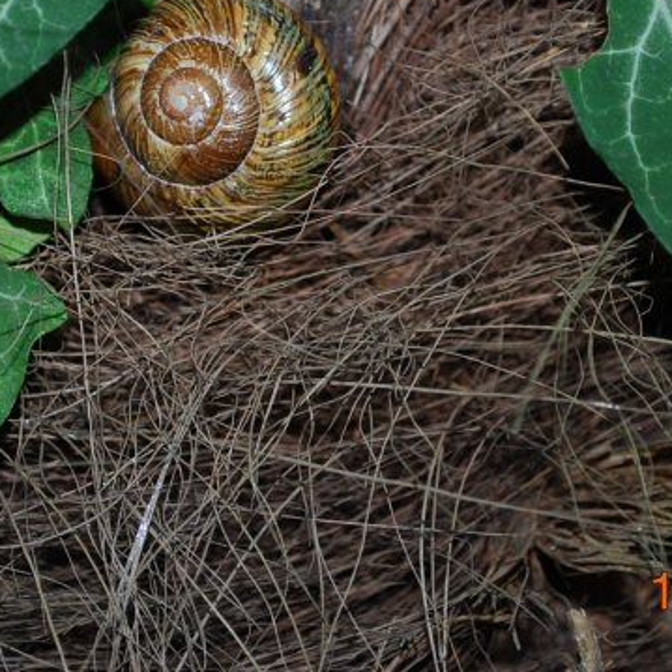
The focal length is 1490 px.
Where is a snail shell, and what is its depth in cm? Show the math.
Pixel: (218, 111)
Endpoints: (120, 197), (309, 29)
Apparent size = √((309 - 120)² + (197 - 29)²) = 253 px
Physical size ≈ 3.2 cm
Depth = focal length · physical size / apparent size = 1490 · 3.2 / 253 = 18.8 cm
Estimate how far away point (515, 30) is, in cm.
20.0
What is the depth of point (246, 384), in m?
0.188
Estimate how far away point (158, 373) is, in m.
0.188
